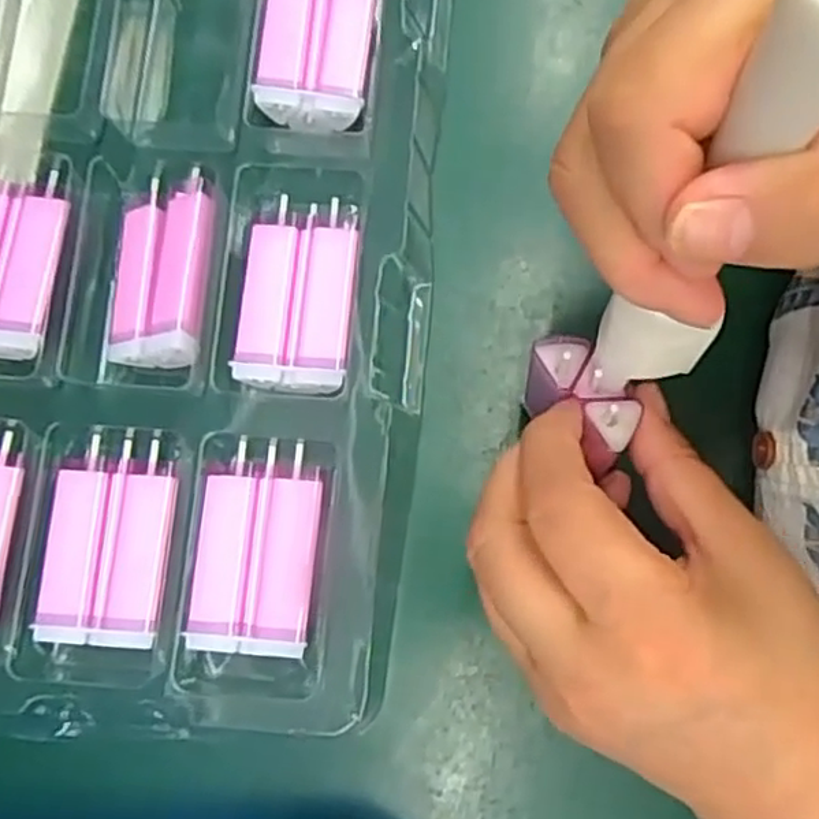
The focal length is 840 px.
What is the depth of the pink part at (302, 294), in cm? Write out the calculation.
Edge pixels: (334, 196), (310, 392)
Physical span ≈ 7.1 cm
Apparent span = sqrt((334 - 310)^2 + (392 - 196)^2) = 197 px
Depth = focal length * physical span / apparent span = 840 * 7.1 / 197 = 30.3 cm
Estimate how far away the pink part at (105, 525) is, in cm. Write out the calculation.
Edge pixels: (127, 428), (91, 646)
Physical span ≈ 7.4 cm
Apparent span = sqrt((127 - 91)^2 + (646 - 428)^2) = 221 px
Depth = focal length * physical span / apparent span = 840 * 7.4 / 221 = 28.1 cm
